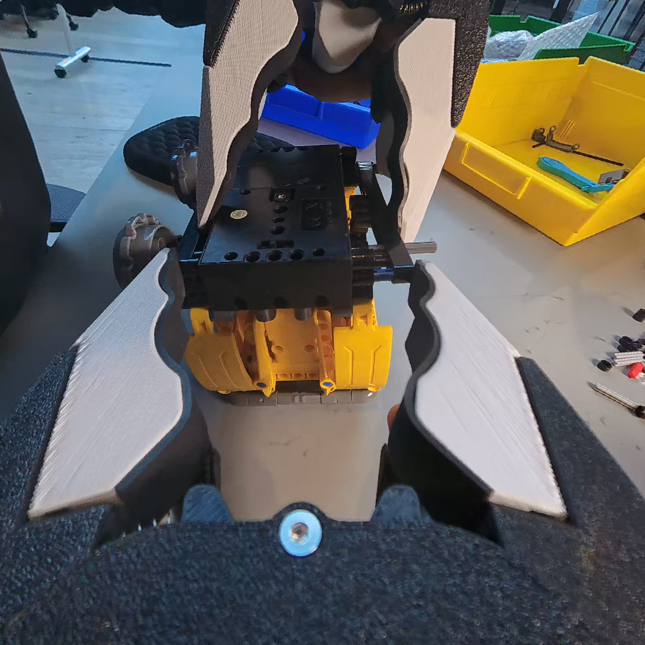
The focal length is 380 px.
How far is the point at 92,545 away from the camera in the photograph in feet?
0.18

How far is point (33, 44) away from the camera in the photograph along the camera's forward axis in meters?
2.45

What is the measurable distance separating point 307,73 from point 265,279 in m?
0.13

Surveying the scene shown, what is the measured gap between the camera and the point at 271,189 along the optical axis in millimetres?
169

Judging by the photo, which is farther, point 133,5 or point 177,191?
point 133,5

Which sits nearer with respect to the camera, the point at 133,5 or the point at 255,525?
the point at 255,525

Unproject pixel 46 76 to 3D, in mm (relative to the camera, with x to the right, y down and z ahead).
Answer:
(-1714, -1529, 2117)

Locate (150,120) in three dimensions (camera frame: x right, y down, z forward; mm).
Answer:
(-217, -255, 440)

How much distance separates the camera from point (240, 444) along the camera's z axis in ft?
0.67

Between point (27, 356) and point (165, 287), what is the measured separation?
0.17m

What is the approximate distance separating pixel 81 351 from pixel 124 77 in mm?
2973

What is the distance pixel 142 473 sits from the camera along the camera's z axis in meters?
0.06

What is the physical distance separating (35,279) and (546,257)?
420 millimetres

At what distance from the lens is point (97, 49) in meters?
2.56

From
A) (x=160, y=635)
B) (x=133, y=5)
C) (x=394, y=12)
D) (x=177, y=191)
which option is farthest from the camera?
(x=133, y=5)

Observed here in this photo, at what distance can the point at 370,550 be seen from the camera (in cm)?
5.3

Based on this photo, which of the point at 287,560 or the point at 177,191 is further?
the point at 177,191

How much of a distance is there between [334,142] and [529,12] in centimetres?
481.0

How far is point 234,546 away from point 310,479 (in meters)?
0.15

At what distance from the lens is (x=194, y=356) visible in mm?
184

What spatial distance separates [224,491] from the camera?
0.617ft

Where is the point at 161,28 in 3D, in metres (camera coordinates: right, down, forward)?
(-1.454, -2.636, 3.072)

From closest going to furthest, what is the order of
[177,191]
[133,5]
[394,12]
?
[394,12] < [177,191] < [133,5]
